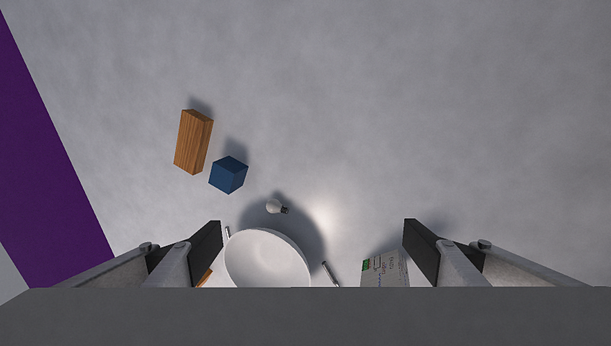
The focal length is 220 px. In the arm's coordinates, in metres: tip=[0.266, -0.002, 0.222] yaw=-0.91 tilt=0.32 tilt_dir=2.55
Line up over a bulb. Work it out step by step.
Bulb: at (276, 207)
Spot straight below the gripper: (354, 149)
Gap right in the picture: about -0.117 m
Gap up in the picture: about -0.097 m
Picture right, in the arm's axes = (cos(yaw), sin(yaw)) = (cos(-0.91), sin(-0.91)) = (0.614, -0.790)
Picture up, in the arm's axes = (-sin(yaw), cos(yaw)) = (0.790, 0.614)
Move = gap right * picture right + gap up * picture up = -0.117 * (0.614, -0.790) + (-0.097) * (0.790, 0.614) = (-0.148, 0.033) m
Goal = tip + move = (0.266, -0.002) + (-0.148, 0.033) = (0.118, 0.031) m
Length of the move = sqrt((-0.148)^2 + 0.033^2) = 0.152 m
Lined up before moving (within 0.02 m)? 0.152 >= 0.02, so no
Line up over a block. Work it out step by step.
Block: at (228, 174)
Spot straight below the gripper: (354, 149)
Gap right in the picture: about -0.185 m
Gap up in the picture: about -0.040 m
Picture right, in the arm's axes = (cos(yaw), sin(yaw)) = (cos(-0.91), sin(-0.91)) = (0.614, -0.790)
Picture up, in the arm's axes = (-sin(yaw), cos(yaw)) = (0.790, 0.614)
Move = gap right * picture right + gap up * picture up = -0.185 * (0.614, -0.790) + (-0.040) * (0.790, 0.614) = (-0.145, 0.122) m
Goal = tip + move = (0.266, -0.002) + (-0.145, 0.122) = (0.121, 0.120) m
Length of the move = sqrt((-0.145)^2 + 0.122^2) = 0.189 m
Lined up before moving (within 0.02 m)? 0.189 >= 0.02, so no
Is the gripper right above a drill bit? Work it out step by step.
Drill bit: at (330, 273)
Spot straight below the gripper: (354, 149)
Gap right in the picture: about -0.029 m
Gap up in the picture: about -0.218 m
Picture right, in the arm's axes = (cos(yaw), sin(yaw)) = (cos(-0.91), sin(-0.91)) = (0.614, -0.790)
Picture up, in the arm's axes = (-sin(yaw), cos(yaw)) = (0.790, 0.614)
Move = gap right * picture right + gap up * picture up = -0.029 * (0.614, -0.790) + (-0.218) * (0.790, 0.614) = (-0.190, -0.111) m
Goal = tip + move = (0.266, -0.002) + (-0.190, -0.111) = (0.076, -0.113) m
Length of the move = sqrt((-0.190)^2 + (-0.111)^2) = 0.220 m
Lined up (within 0.02 m)? 0.220 >= 0.02, so no
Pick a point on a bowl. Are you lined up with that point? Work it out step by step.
Bowl: at (265, 259)
Spot straight below the gripper: (354, 149)
Gap right in the picture: about -0.157 m
Gap up in the picture: about -0.225 m
Picture right, in the arm's axes = (cos(yaw), sin(yaw)) = (cos(-0.91), sin(-0.91)) = (0.614, -0.790)
Picture up, in the arm's axes = (-sin(yaw), cos(yaw)) = (0.790, 0.614)
Move = gap right * picture right + gap up * picture up = -0.157 * (0.614, -0.790) + (-0.225) * (0.790, 0.614) = (-0.274, -0.014) m
Goal = tip + move = (0.266, -0.002) + (-0.274, -0.014) = (-0.008, -0.016) m
Length of the move = sqrt((-0.274)^2 + (-0.014)^2) = 0.274 m
Lined up (within 0.02 m)? 0.274 >= 0.02, so no
